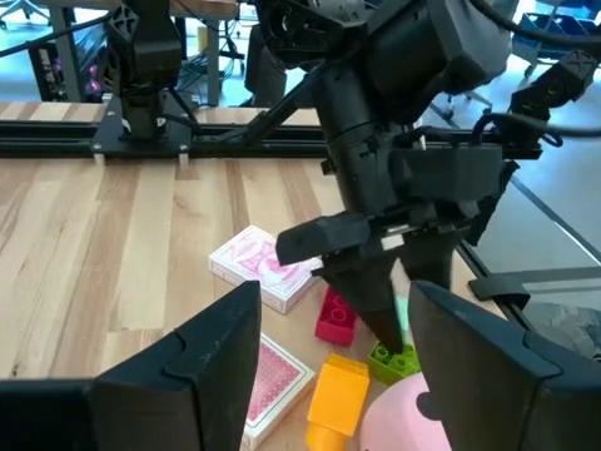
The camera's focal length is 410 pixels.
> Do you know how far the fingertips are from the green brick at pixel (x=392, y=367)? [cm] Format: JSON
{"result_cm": 23.2}
